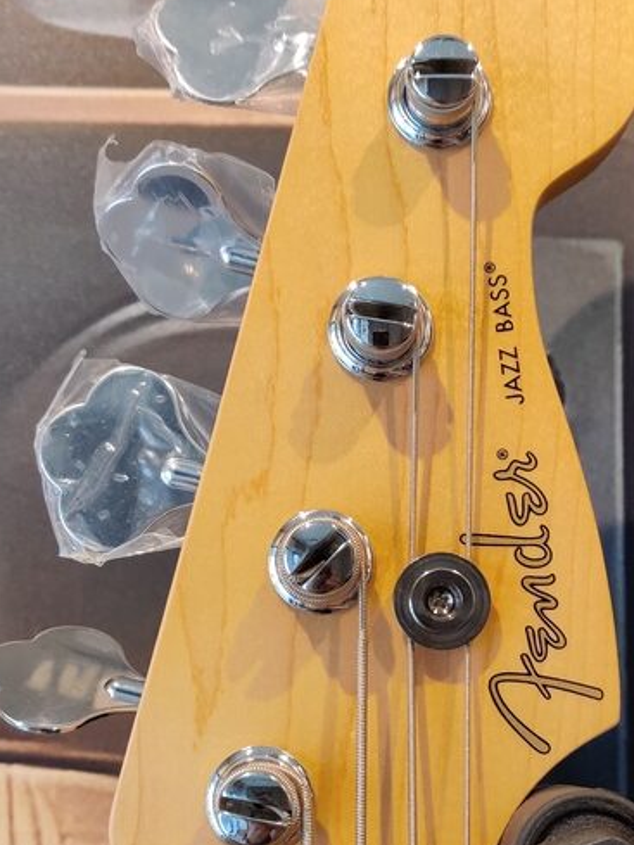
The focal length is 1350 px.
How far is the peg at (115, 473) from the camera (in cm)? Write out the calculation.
Edges: (102, 359), (102, 565)
True size ≈ 4.2 cm
Size in pixels = 565 - 359 = 206 px
Distance = focal length × true size / size in pixels = 1350 × 4.2 / 206 = 27.5 cm
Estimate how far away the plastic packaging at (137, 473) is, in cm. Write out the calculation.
Edges: (101, 359), (101, 565)
True size ≈ 4.2 cm
Size in pixels = 565 - 359 = 206 px
Distance = focal length × true size / size in pixels = 1350 × 4.2 / 206 = 27.5 cm
